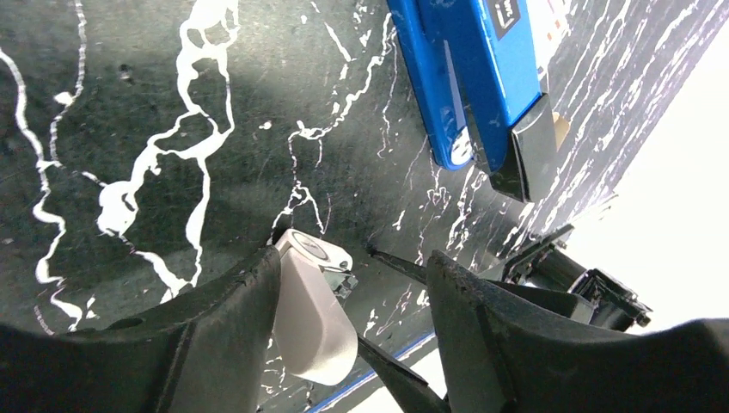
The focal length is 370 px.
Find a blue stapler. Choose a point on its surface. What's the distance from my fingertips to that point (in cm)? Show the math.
Where the fingertips would meet: pixel (351, 254), depth ≈ 14.9 cm
Blue stapler: pixel (467, 45), depth ≈ 13.6 cm
Ahead = object depth − fingertip depth = 13.6 − 14.9 = -1.3 cm
Right of the fingertips ≈ 4.3 cm
Down from the fingertips ≈ -7.8 cm
Total distance = √(ahead² + right² + down²) = √((-1.3)² + 4.3² + (-7.8)²) = 9.0 cm
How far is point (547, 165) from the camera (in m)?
0.18
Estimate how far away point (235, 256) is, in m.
0.17
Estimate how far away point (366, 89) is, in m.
0.16
